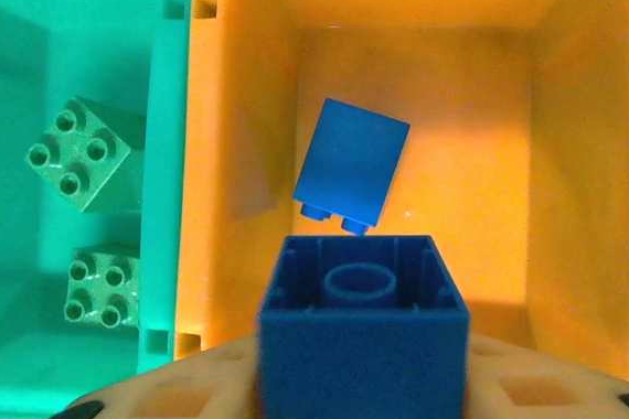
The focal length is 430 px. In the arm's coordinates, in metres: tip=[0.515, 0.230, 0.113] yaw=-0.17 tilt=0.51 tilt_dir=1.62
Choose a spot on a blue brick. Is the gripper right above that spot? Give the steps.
Blue brick: at (363, 347)
Spot straight below the gripper: (358, 351)
Error right in the picture ≈ 0.003 m
Error up in the picture ≈ 0.011 m
Picture right, in the arm's axes = (cos(yaw), sin(yaw)) = (cos(-0.17), sin(-0.17)) = (0.986, -0.169)
Picture up, in the arm's axes = (-sin(yaw), cos(yaw)) = (0.169, 0.986)
Move = error right × picture right + error up × picture up = 0.003 × (0.986, -0.169) + 0.011 × (0.169, 0.986) = (0.005, 0.010) m
New position = tip + move = (0.515, 0.230) + (0.005, 0.010) = (0.520, 0.240) m
Distance to move = √(0.005² + 0.010²) = 0.011 m
Lined up (within 0.02 m)? 0.011 < 0.02, so yes
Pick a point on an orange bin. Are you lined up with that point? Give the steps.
Orange bin: at (571, 143)
Spot straight below the gripper: (358, 351)
Error right in the picture ≈ 0.064 m
Error up in the picture ≈ 0.052 m
Picture right, in the arm's axes = (cos(yaw), sin(yaw)) = (cos(-0.17), sin(-0.17)) = (0.986, -0.169)
Picture up, in the arm's axes = (-sin(yaw), cos(yaw)) = (0.169, 0.986)
Move = error right × picture right + error up × picture up = 0.064 × (0.986, -0.169) + 0.052 × (0.169, 0.986) = (0.072, 0.040) m
New position = tip + move = (0.515, 0.230) + (0.072, 0.040) = (0.587, 0.270) m
Distance to move = √(0.072² + 0.040²) = 0.082 m
Lined up (within 0.02 m)? 0.082 ≥ 0.02, so no
